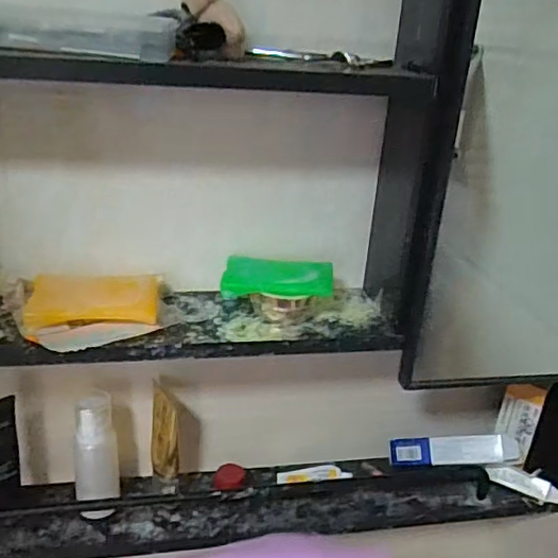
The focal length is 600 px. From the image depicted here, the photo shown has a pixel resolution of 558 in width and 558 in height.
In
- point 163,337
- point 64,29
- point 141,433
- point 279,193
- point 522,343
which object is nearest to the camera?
point 64,29

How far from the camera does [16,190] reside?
549 mm

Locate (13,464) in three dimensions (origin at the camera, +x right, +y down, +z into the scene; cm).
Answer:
(-26.3, 18.3, 59.2)

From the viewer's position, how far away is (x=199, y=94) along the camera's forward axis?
0.550 metres

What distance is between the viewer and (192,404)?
2.231 ft

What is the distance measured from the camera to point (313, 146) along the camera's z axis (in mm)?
579

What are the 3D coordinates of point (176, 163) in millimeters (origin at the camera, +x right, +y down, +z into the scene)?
(-99, -111, 575)

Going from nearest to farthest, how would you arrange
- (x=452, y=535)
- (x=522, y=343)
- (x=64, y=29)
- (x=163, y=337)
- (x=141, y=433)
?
(x=64, y=29) < (x=163, y=337) < (x=141, y=433) < (x=522, y=343) < (x=452, y=535)

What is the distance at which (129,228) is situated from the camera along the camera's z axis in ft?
1.931

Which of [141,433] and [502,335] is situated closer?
[141,433]

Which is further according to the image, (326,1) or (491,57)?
(491,57)

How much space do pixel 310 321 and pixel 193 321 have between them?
0.111m

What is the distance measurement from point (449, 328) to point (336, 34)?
21.37 inches

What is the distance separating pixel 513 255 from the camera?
80.4 centimetres

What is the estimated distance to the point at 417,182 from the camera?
51.2 cm

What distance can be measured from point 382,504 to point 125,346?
13.85 inches

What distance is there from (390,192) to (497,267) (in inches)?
13.26

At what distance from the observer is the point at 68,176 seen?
1.836 ft

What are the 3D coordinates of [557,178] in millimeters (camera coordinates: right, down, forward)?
(336, -121, 721)

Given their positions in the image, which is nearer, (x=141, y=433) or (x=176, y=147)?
(x=176, y=147)

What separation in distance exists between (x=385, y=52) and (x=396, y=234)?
17.0 cm

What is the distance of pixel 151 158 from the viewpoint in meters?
0.570

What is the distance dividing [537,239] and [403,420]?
28.6cm
